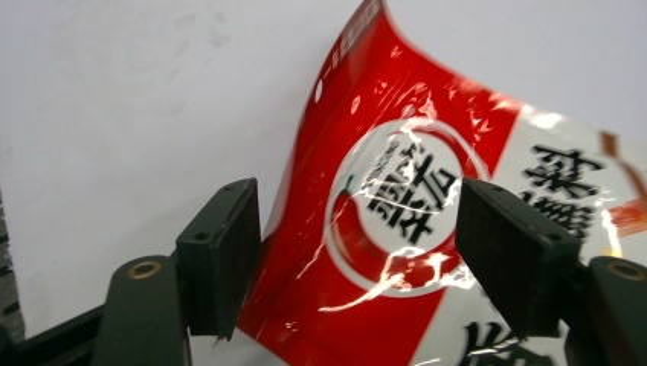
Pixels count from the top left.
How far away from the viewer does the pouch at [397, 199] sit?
Close to 5.4 inches.
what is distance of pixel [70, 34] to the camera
Its depth is about 7.6 inches.
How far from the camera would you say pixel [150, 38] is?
Roughly 7.6 inches.
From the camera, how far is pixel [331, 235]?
That's 5.0 inches.
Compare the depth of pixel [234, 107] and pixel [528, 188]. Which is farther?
Pixel [234, 107], it's more distant.
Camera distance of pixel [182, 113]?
I'd say 6.5 inches.
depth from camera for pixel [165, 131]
About 6.2 inches from the camera.
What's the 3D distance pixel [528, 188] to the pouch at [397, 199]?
roughly 2.2 inches
